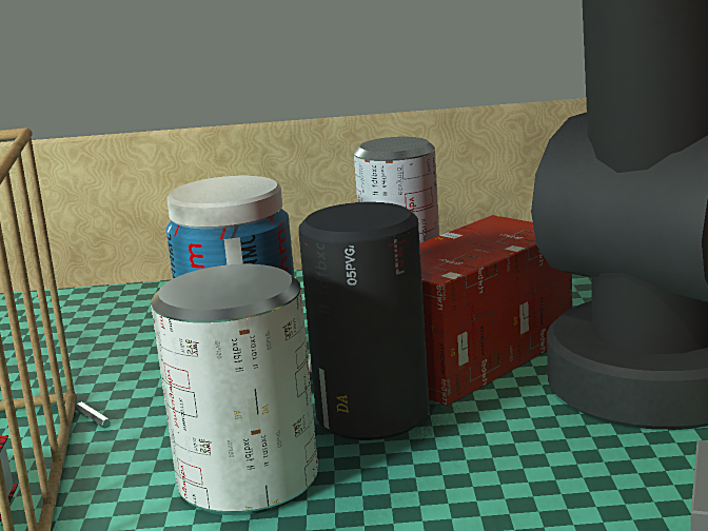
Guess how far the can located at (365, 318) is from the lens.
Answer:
about 58.3 centimetres
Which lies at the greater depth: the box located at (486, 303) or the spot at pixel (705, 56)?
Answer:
the box located at (486, 303)
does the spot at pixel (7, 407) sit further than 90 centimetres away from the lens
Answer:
no
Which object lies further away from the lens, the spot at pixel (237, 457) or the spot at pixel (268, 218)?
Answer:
the spot at pixel (268, 218)
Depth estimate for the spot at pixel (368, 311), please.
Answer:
about 58.1 centimetres
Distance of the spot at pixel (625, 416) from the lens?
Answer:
about 59.7 centimetres
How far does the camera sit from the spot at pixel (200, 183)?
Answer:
about 66.0 centimetres
